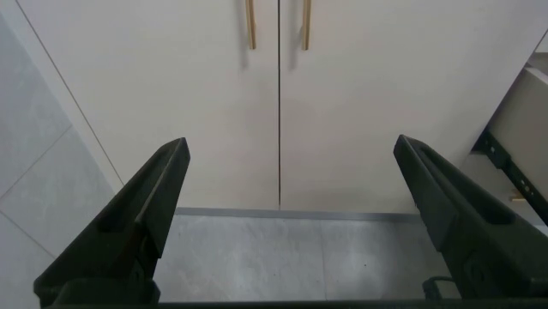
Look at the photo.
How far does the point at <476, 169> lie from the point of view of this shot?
65.9 cm

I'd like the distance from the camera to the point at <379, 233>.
87.7 cm

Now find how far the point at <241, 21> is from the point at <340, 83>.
20.4 cm

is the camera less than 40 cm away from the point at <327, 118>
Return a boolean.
false

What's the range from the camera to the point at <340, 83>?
52.1 cm

